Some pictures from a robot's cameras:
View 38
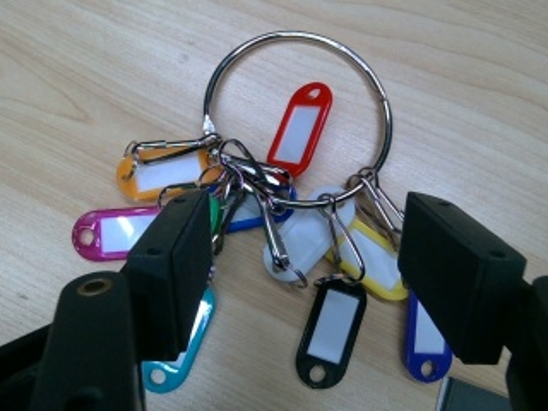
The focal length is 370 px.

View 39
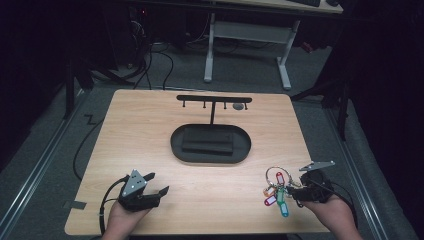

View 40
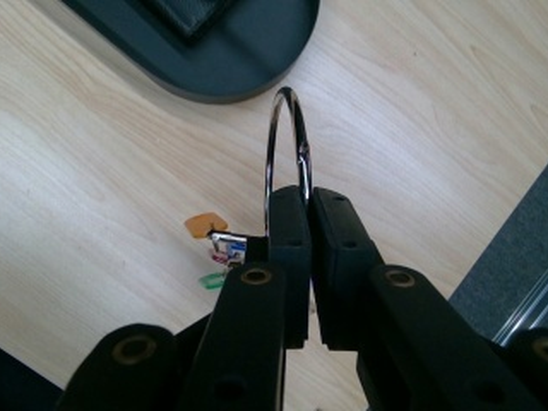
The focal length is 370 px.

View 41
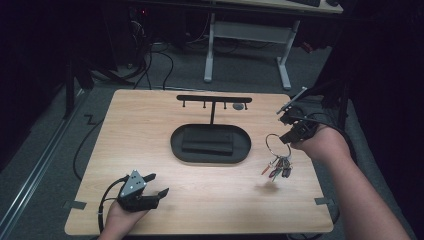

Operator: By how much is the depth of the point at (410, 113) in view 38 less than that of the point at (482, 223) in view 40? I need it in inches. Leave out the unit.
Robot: 6
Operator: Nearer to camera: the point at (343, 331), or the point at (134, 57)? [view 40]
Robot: point at (343, 331)
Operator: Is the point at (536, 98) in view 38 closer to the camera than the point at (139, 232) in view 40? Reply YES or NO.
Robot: YES
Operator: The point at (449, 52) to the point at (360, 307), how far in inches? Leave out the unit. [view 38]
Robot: 5
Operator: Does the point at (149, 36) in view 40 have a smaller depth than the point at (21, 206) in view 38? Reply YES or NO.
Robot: NO
